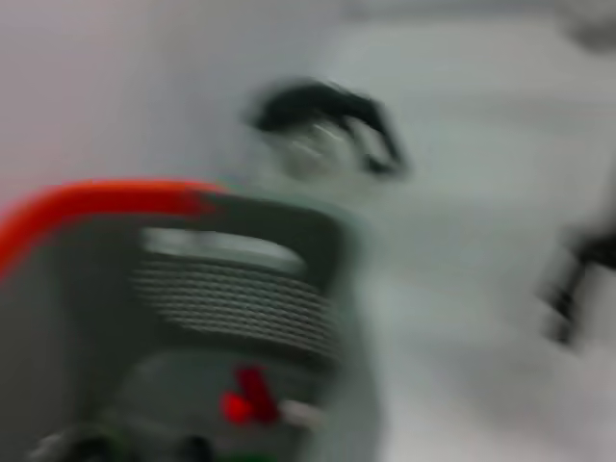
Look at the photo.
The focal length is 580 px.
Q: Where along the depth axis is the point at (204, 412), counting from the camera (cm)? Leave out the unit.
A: 46.2
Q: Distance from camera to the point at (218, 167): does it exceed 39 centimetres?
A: Yes.
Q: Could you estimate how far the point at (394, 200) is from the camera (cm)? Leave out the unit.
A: 57.2
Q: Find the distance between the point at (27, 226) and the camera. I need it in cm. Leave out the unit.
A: 40.1
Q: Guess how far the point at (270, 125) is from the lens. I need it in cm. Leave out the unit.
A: 53.6
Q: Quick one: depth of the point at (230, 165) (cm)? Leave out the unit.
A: 67.5
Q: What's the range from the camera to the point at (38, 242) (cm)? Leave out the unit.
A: 40.9
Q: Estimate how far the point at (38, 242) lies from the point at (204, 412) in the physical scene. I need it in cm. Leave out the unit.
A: 17.9
